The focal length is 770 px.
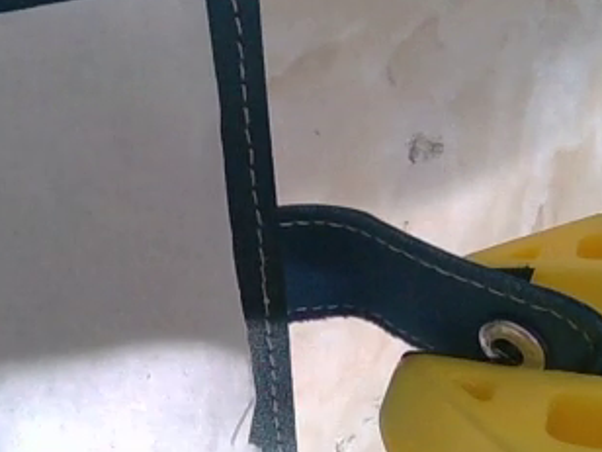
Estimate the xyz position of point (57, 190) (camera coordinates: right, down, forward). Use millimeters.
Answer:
(-29, -4, 91)

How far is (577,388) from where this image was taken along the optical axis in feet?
0.339

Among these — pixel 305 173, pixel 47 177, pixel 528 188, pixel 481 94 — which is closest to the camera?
pixel 47 177

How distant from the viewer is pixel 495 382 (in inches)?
4.21

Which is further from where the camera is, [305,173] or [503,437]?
[305,173]

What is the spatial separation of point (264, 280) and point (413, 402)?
0.027 meters

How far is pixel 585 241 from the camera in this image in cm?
14.1

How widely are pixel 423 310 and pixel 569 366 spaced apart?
0.021 meters

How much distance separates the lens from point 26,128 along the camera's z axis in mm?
86

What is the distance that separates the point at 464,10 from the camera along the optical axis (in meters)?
0.195

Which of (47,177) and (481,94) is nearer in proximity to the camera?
(47,177)

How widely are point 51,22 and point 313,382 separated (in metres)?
0.119

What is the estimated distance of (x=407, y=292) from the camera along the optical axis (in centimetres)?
11.7

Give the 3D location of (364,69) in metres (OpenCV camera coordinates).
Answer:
(0.013, -0.034, 0.172)

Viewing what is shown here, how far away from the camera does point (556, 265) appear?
133mm

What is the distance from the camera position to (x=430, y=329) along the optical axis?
0.384 ft

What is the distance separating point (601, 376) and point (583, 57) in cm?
16.6
